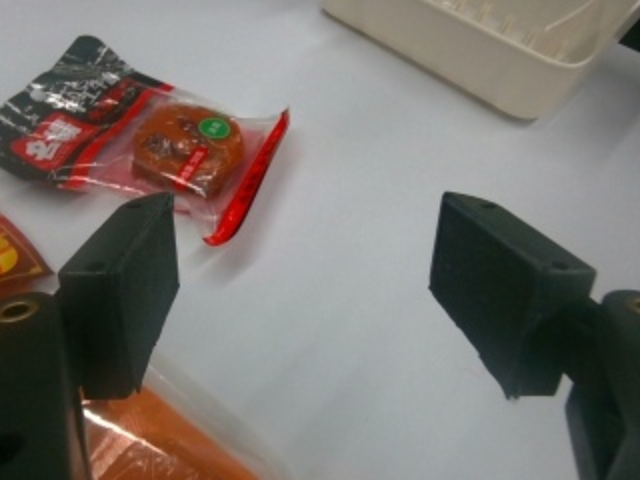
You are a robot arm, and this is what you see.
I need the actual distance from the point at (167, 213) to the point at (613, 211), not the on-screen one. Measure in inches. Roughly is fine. 12 inches
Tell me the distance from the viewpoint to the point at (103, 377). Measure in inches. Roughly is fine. 3 inches
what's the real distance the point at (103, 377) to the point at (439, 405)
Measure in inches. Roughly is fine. 6 inches
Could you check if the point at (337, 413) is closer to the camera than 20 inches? Yes
